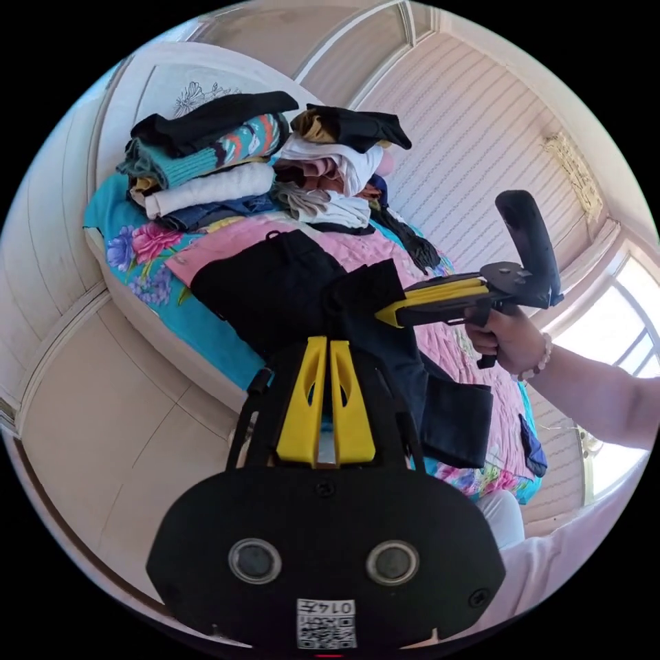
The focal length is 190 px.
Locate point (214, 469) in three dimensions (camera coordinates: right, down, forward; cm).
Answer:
(-51.1, 57.0, 63.4)

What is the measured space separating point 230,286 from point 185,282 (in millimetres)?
150

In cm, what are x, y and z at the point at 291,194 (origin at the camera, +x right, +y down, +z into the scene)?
(-15.1, -53.2, 59.7)

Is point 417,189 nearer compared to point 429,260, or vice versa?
point 429,260

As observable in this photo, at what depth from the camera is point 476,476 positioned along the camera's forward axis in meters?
0.445

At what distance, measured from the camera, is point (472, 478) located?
441mm

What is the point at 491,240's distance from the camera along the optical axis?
1795 millimetres

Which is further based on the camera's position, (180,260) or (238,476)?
(180,260)

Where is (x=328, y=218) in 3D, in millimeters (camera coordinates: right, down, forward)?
(-13, -433, 630)

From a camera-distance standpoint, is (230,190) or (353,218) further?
(353,218)

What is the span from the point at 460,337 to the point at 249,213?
0.996 meters

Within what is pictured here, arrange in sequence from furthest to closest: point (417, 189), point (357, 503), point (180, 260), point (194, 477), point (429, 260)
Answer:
point (417, 189), point (429, 260), point (194, 477), point (180, 260), point (357, 503)

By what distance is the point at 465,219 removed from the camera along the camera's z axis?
178.3cm

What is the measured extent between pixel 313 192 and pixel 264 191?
0.176 meters

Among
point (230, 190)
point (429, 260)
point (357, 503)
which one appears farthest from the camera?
point (429, 260)

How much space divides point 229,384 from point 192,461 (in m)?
0.639

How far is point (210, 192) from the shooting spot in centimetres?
32.4

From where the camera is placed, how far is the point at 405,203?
193.9 centimetres

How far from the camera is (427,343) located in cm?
57.6

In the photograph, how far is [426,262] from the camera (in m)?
1.165

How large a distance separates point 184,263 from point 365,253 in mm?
613

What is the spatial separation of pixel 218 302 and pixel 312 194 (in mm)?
559

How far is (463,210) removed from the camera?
1727mm
